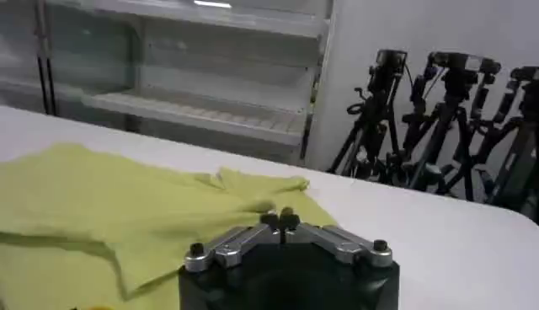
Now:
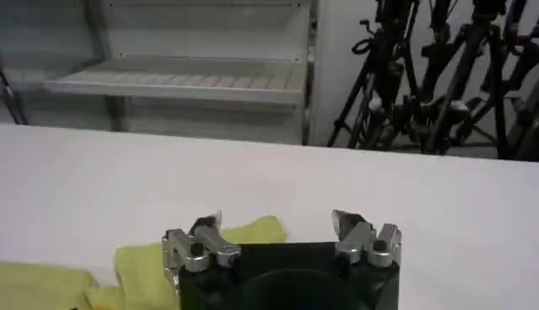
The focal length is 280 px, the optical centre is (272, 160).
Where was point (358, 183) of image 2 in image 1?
[333, 194]
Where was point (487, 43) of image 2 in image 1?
[456, 120]
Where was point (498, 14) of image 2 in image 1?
[464, 99]
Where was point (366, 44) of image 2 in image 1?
[359, 107]
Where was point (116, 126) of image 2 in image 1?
hidden
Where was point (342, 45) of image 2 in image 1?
[339, 105]
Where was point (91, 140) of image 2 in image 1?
[131, 139]
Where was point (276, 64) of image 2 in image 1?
[281, 113]
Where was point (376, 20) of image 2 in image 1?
[368, 89]
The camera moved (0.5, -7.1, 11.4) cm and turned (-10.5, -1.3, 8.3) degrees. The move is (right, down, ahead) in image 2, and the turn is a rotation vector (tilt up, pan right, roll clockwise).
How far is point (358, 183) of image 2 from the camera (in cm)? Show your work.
In image 1: (333, 194)
Lens distortion: small
With the camera's turn undone = (333, 194) rotated by (10.5, 1.3, -8.3) degrees = (340, 133)
Parallax in y = 133 - 183 = -50 px
Pixels from centre = 133 - 160 = -27 px
Depth = (focal length · move down - pixels from centre · move ahead) / parallax = (280 · (-7.1) - (-27) · 11.4) / (-50) = (-1988 - (-307.8)) / (-50) = -1680.2 / (-50) = 33.6 cm
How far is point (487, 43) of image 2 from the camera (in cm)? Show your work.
In image 1: (456, 120)
Lens distortion: small
With the camera's turn undone = (456, 120) rotated by (10.5, 1.3, -8.3) degrees = (463, 36)
Parallax in x = 463 - 487 = -24 px
Pixels from centre = 463 - 272 = 191 px
Depth = (focal length · move right - pixels from centre · move ahead) / parallax = (280 · 0.5 - 191 · 11.4) / (-24) = (140 - 2177.4) / (-24) = -2037.4 / (-24) = 84.9 cm
